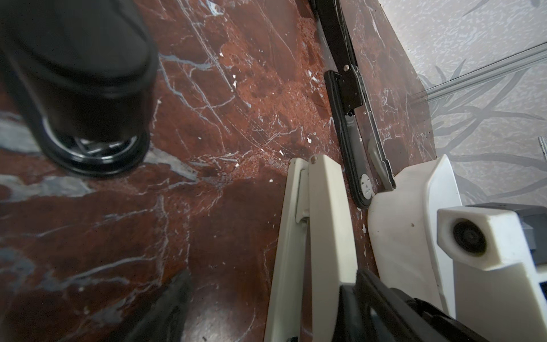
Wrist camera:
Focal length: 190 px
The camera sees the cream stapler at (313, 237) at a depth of 11.5 cm.
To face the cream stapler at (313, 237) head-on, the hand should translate 2.6 cm to the right and 0.2 cm up.
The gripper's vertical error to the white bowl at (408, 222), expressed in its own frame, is 4.3 cm down.
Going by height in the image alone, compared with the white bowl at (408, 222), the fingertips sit lower.
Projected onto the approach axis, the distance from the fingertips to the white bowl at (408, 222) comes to 8.8 cm.
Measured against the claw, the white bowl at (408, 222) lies right.
